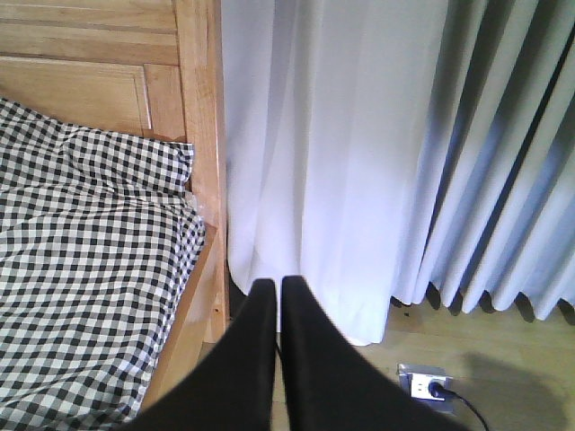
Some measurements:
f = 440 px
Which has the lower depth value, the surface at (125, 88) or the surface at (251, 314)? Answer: The surface at (251, 314).
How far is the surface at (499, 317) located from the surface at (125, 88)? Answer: 120.4 cm.
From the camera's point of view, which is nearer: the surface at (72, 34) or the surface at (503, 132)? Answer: The surface at (72, 34).
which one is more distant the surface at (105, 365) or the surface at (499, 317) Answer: The surface at (499, 317).
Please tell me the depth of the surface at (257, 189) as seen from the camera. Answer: 100.6 cm.
